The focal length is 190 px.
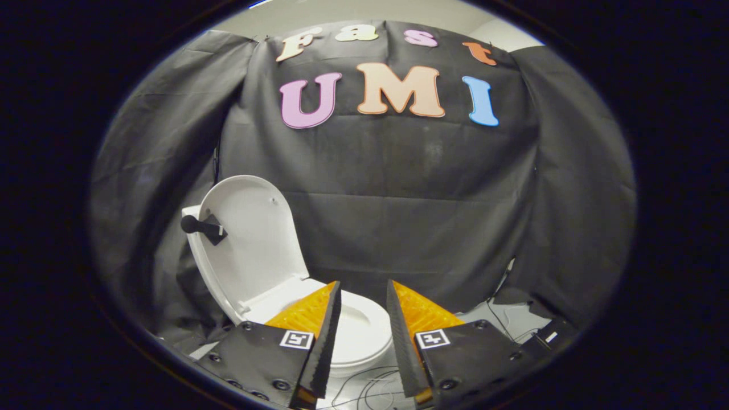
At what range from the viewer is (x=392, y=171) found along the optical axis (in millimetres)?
701

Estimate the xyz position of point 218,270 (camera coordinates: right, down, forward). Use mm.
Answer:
(-386, 170, 340)

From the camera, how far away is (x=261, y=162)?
72.3cm

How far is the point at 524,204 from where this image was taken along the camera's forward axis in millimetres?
693

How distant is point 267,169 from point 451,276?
3.403ft

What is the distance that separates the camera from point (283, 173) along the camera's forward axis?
735mm

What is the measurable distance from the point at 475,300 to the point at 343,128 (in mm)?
1212

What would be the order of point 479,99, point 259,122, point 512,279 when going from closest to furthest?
point 479,99, point 259,122, point 512,279

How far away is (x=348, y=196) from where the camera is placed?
74.3 cm

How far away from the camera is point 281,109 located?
65.2cm

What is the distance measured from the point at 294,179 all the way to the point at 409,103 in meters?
0.588

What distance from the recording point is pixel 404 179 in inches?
27.89

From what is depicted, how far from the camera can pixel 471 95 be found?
55.9 cm

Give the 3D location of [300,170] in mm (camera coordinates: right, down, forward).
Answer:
(-283, -202, 728)

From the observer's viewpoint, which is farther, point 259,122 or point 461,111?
point 259,122

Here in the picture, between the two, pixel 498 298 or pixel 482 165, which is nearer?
pixel 482 165

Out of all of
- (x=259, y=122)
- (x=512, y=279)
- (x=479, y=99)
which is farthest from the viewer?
(x=512, y=279)

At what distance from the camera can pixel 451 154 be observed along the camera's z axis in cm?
65.6

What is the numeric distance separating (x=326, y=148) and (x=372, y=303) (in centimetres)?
64.8

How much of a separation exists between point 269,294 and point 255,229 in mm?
247

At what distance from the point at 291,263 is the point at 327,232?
22.4 cm

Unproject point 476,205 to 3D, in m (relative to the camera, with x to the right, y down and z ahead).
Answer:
(0.477, -0.036, 0.723)

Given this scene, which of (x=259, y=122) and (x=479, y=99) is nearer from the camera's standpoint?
(x=479, y=99)
